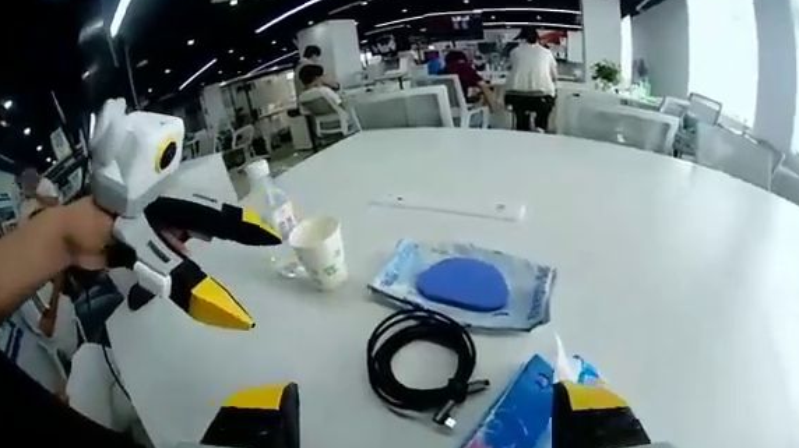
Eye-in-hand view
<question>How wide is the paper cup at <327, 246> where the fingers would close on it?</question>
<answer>approximately 6.1 cm</answer>
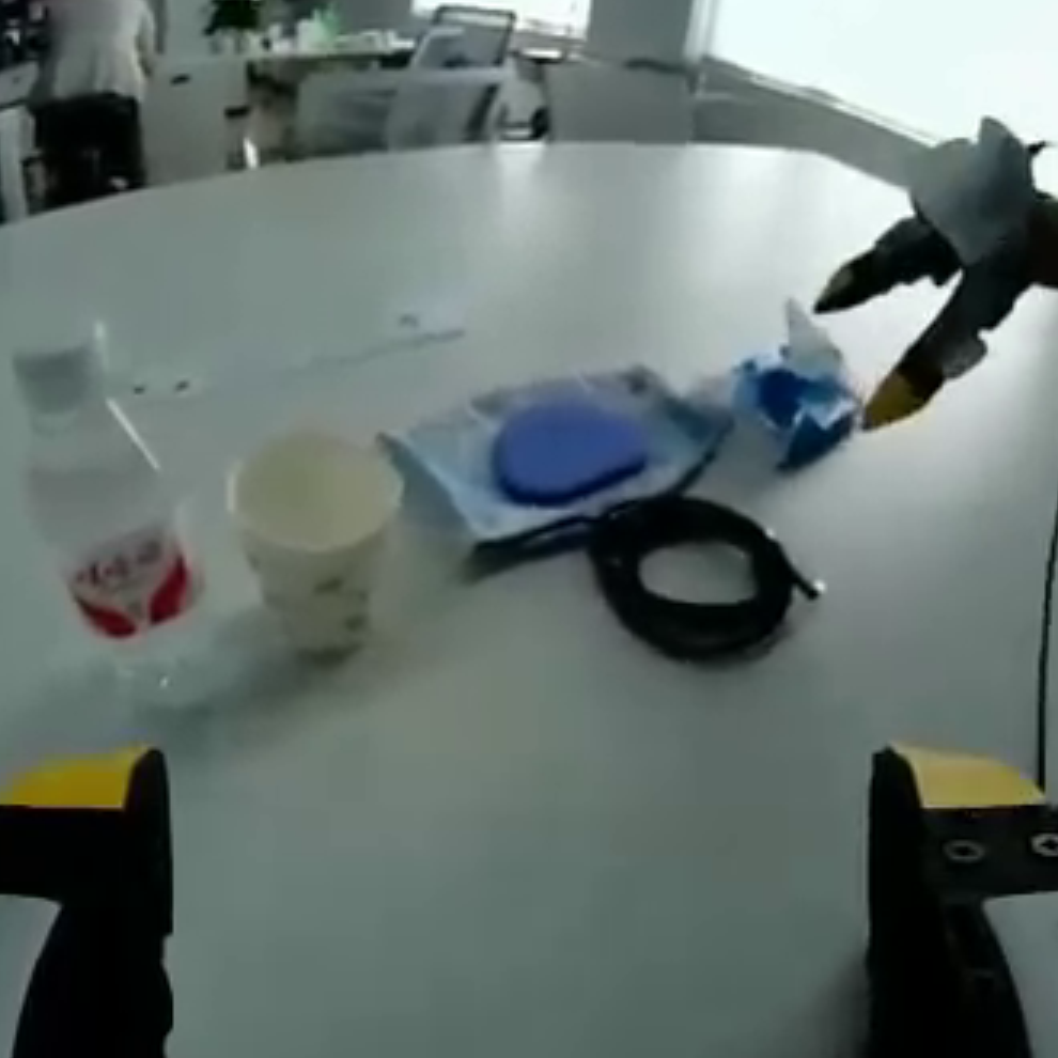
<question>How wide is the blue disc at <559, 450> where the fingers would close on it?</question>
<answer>approximately 9.4 cm</answer>
